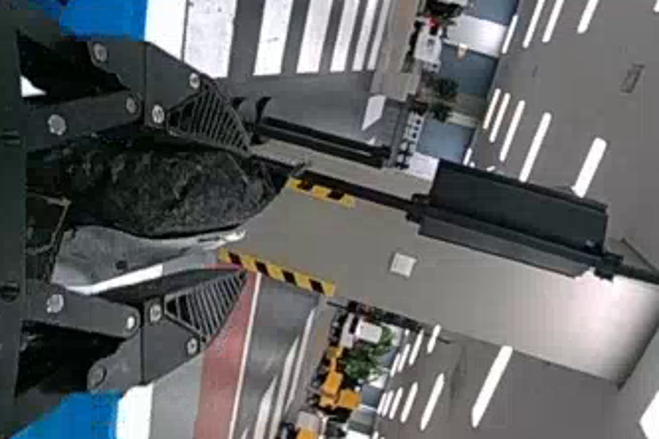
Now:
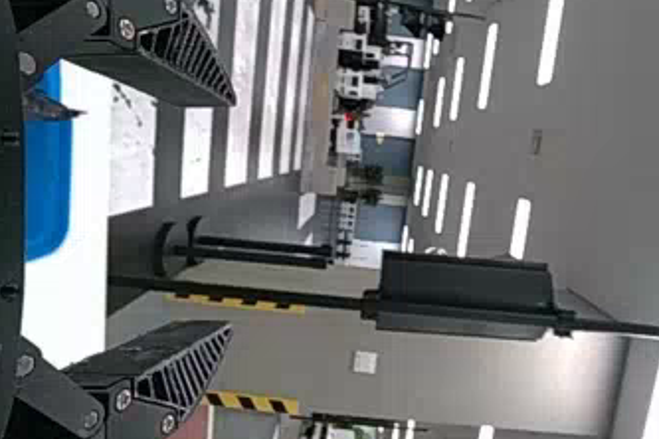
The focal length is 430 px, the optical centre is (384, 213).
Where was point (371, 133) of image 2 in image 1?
[453, 44]
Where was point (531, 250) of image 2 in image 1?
[595, 192]
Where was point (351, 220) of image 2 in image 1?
[416, 132]
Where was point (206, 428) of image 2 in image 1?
[253, 292]
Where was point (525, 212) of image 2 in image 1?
[598, 153]
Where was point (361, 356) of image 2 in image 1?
[399, 259]
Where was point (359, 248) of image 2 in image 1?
[419, 161]
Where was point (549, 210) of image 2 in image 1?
[625, 154]
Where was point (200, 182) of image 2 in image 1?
[274, 63]
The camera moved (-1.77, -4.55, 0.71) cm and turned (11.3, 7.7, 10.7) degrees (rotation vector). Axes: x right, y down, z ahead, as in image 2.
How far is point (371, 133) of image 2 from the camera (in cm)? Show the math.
Match in image 1: (453, 44)
Lens distortion: small
Corrected for the turn = (453, 44) rotated by (-11.3, -7.7, -10.7) degrees = (370, 133)
Shift in x = 370 - 371 = -1 px, too small to triangulate
Depth by eye ≈ 1079.8 cm
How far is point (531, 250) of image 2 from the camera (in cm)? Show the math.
Match in image 1: (595, 192)
Lens distortion: small
Corrected for the turn = (595, 192) rotated by (-11.3, -7.7, -10.7) degrees = (528, 244)
Shift in y = 244 - 250 = -6 px, too small to triangulate
Depth by eye ≈ 394.6 cm
